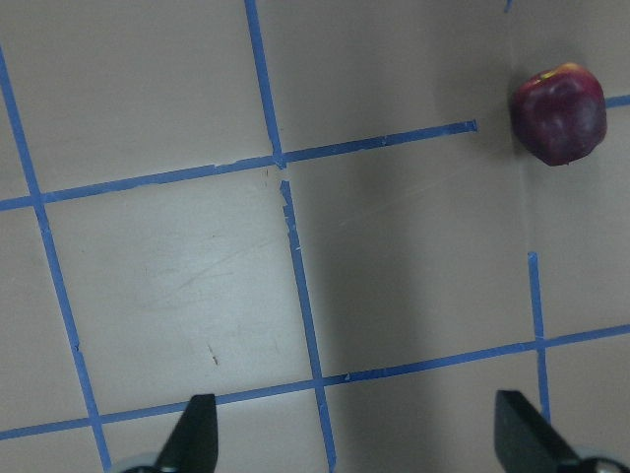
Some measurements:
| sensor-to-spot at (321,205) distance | 45.4 cm |
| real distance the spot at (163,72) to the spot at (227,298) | 22.6 cm |
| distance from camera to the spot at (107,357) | 47.3 cm |
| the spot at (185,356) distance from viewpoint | 47.6 cm |
